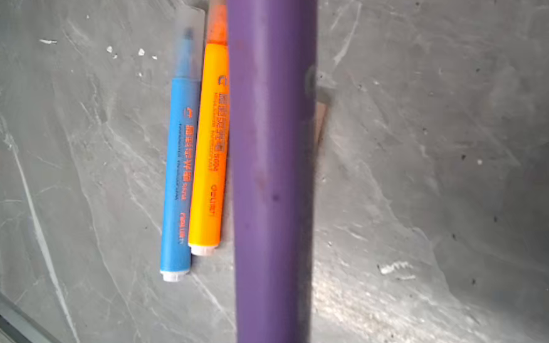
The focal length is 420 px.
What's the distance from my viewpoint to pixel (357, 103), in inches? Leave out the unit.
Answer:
7.3
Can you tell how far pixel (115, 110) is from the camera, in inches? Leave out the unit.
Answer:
10.0
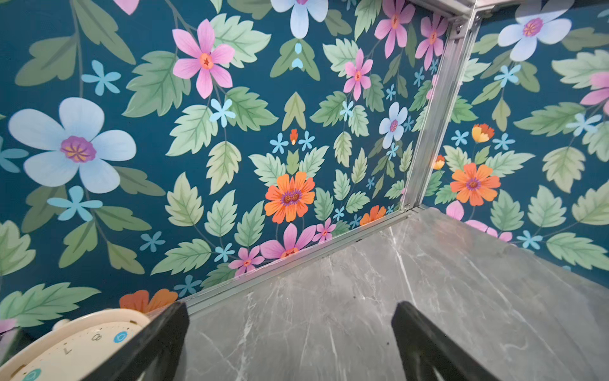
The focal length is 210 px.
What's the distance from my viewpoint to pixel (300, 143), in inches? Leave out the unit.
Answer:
13.7
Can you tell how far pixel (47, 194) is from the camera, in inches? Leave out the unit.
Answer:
8.2
